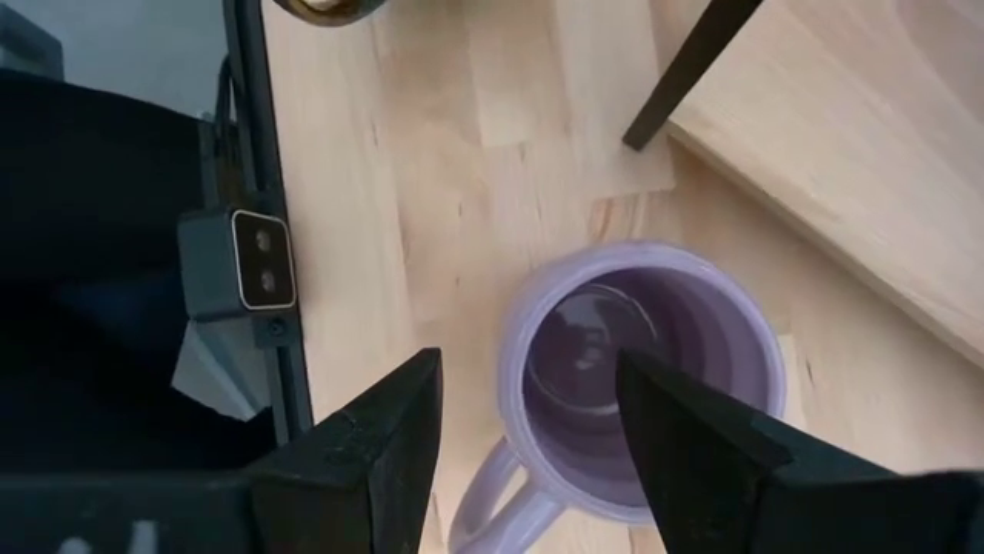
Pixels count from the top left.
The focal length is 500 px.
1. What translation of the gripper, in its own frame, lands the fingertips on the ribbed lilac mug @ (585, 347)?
Right 3.7cm, down 6.0cm, forward 12.1cm.
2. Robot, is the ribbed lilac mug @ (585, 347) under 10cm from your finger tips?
Nope.
